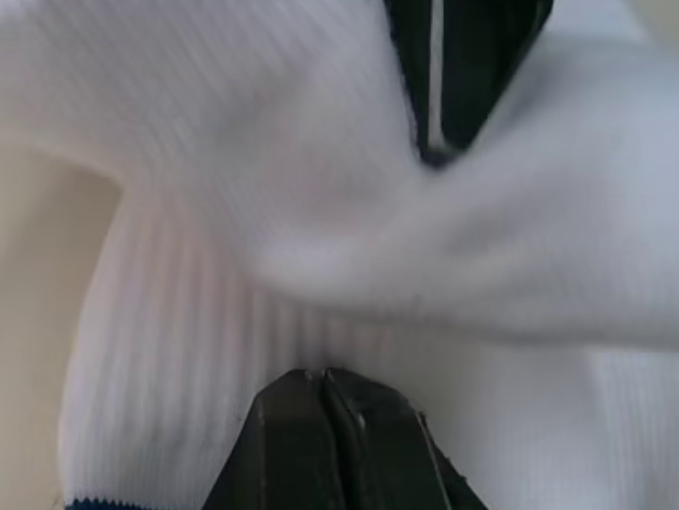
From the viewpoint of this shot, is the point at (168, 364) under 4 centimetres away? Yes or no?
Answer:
no
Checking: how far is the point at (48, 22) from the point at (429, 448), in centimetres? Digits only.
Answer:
5.3
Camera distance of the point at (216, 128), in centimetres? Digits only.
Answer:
7.1
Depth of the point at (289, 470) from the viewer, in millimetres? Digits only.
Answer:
65
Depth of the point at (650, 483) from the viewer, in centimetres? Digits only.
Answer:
9.7
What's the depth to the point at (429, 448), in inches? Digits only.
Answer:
2.8
